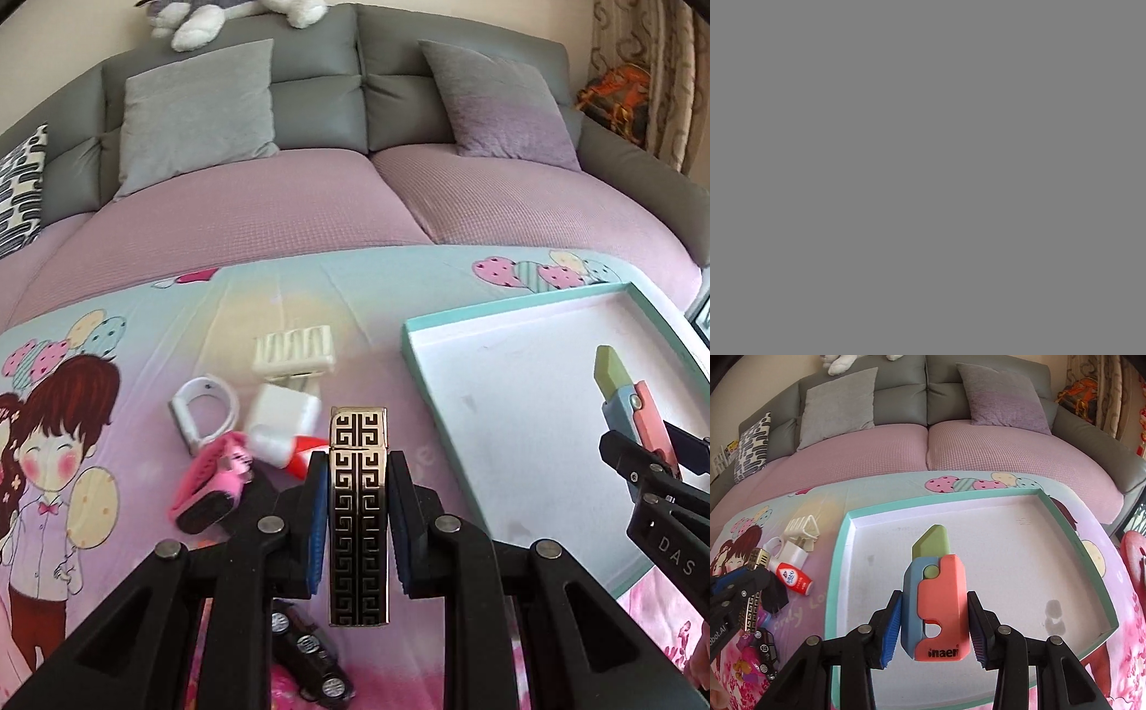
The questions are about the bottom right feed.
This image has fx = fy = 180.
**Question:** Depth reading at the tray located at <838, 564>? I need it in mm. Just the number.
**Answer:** 180

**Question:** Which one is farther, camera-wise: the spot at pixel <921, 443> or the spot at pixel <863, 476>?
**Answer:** spot at pixel <921, 443>

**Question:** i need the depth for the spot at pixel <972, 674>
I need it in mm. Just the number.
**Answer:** 117

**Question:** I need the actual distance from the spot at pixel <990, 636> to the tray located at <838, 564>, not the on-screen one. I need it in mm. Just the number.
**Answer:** 170

